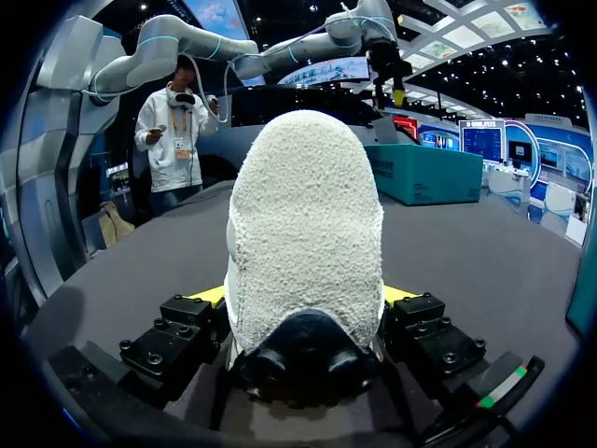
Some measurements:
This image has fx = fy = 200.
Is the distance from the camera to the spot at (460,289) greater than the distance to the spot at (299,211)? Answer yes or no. Yes.
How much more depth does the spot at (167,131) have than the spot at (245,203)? 29.7 inches.
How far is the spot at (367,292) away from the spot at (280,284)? 1.2 inches.
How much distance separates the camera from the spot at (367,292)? 2.5 inches.
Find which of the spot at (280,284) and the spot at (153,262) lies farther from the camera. The spot at (153,262).
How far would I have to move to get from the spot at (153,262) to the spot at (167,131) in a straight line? 38.2 inches.
